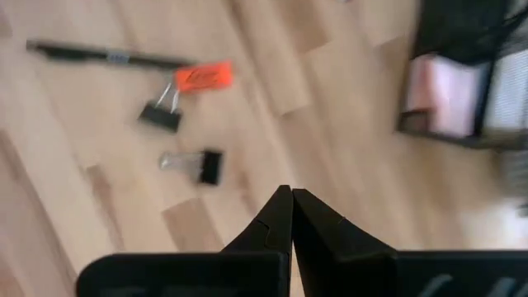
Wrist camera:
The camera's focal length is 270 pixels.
Query: Compared with the black binder clip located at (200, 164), does the orange eraser have more room between it and the photo's bottom edge?
1) no
2) yes
Result: 2) yes
Query: If you slide a card upward over the picture from the bottom, which of the black binder clip or the orange eraser disappears later?
1) the black binder clip
2) the orange eraser
Result: 2) the orange eraser
